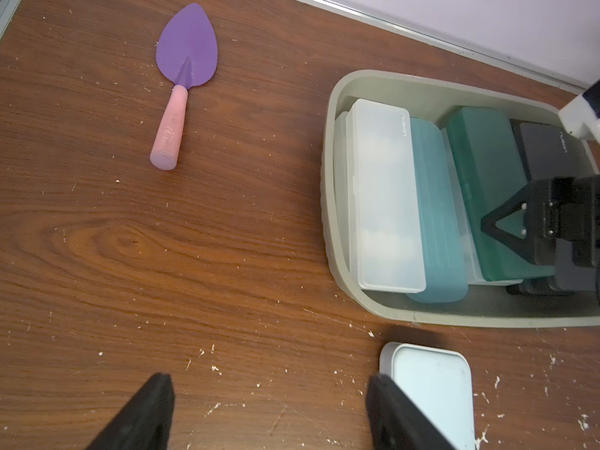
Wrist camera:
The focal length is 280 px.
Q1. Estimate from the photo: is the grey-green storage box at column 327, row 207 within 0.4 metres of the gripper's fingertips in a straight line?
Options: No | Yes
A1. Yes

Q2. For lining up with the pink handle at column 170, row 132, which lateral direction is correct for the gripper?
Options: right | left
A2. left

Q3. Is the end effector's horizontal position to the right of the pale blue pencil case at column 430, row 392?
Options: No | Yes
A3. No

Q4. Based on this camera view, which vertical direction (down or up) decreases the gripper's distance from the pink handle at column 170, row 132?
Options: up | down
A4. up

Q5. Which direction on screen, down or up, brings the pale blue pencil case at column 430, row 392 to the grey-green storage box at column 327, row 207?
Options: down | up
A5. up

